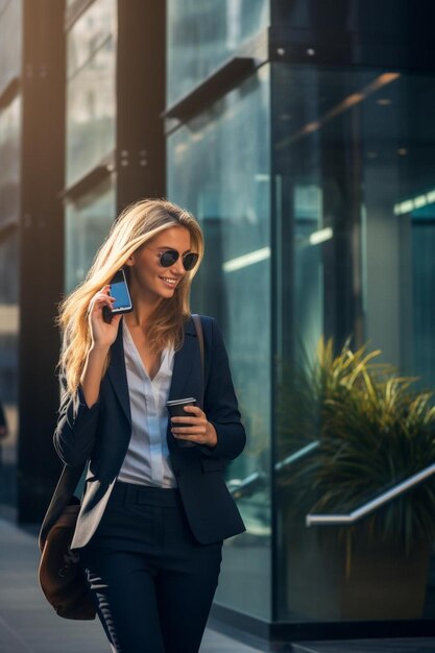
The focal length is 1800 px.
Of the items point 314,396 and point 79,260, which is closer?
point 314,396

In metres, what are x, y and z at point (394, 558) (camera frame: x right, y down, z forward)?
(0.95, 1.24, 9.62)

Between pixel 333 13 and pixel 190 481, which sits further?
pixel 333 13

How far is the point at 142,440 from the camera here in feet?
15.0

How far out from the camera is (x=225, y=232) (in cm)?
1116

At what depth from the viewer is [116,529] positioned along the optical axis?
4479mm

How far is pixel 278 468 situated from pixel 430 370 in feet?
3.33

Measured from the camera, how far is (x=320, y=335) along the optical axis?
9.79 meters

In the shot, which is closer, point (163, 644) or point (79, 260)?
point (163, 644)

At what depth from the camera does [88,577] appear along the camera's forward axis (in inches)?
182

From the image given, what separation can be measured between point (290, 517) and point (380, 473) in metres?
0.56

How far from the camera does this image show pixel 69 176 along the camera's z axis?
19046 mm

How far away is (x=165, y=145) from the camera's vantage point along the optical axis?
44.3 ft

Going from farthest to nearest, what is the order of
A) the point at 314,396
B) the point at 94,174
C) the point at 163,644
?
the point at 94,174 > the point at 314,396 > the point at 163,644

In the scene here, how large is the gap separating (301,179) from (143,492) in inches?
220

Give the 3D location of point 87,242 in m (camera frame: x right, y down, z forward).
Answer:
(-1.29, -0.83, 17.82)

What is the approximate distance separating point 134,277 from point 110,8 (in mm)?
11879

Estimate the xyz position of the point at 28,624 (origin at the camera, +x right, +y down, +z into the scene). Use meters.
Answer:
(-1.12, 1.77, 10.70)

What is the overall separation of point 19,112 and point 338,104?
12.0 metres

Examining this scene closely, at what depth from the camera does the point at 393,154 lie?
396 inches

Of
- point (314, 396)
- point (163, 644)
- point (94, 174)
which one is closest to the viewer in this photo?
point (163, 644)

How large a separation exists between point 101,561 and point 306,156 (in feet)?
18.6

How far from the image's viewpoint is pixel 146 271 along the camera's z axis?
468cm
